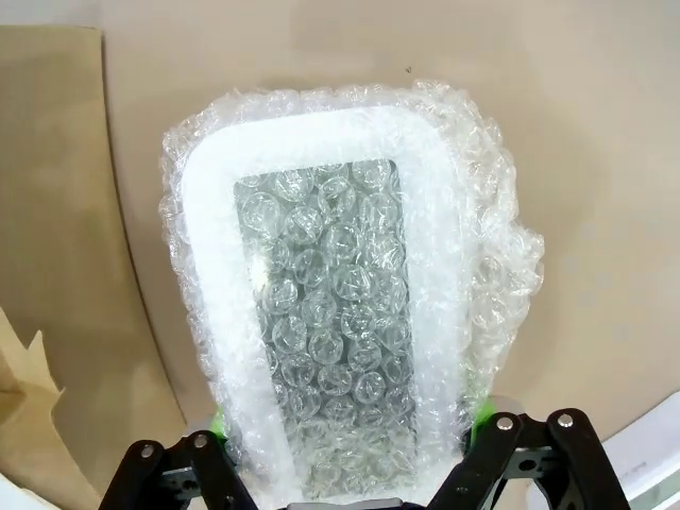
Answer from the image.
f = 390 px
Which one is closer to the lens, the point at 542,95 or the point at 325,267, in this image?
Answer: The point at 325,267
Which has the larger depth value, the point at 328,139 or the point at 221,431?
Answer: The point at 221,431
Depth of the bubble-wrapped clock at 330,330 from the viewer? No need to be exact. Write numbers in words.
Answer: Ninety-eight millimetres
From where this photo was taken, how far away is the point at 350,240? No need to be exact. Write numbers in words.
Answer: Ninety-two millimetres
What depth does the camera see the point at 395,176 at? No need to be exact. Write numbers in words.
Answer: Eighty-eight millimetres
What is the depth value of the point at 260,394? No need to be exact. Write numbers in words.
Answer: One hundred one millimetres
